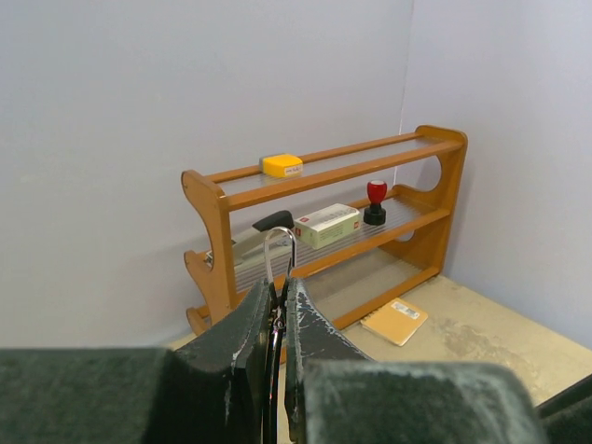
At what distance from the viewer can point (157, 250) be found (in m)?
0.582

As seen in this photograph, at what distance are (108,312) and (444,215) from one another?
2.012 feet

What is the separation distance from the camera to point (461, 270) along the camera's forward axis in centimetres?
79.2

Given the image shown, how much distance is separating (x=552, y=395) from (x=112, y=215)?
68.1cm

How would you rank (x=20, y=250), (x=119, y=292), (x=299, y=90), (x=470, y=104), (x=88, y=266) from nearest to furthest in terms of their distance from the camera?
(x=20, y=250), (x=88, y=266), (x=119, y=292), (x=299, y=90), (x=470, y=104)

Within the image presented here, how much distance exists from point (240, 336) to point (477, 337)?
2.088ft

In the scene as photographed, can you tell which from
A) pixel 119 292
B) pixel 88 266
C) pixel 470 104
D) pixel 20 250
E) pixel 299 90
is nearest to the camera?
pixel 20 250

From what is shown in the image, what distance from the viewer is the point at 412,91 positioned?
781mm

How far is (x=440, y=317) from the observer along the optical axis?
2.152ft

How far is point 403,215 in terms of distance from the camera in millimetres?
695

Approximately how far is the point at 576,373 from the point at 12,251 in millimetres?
817

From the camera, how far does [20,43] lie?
41.0 cm

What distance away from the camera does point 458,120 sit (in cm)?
71.2

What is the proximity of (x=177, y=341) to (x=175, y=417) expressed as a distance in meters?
0.642

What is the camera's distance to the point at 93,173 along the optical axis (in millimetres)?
493

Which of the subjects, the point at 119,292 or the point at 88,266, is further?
the point at 119,292

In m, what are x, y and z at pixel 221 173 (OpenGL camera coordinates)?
(-0.100, 0.064, -0.489)

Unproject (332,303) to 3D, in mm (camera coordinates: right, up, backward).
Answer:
(70, -156, -694)

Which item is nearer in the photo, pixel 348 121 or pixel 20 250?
pixel 20 250

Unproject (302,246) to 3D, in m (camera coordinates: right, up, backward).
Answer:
(0.011, -0.040, -0.593)

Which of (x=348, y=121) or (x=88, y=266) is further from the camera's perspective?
(x=348, y=121)

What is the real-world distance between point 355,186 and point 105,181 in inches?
19.15

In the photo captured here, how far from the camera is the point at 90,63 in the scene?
1.485 feet
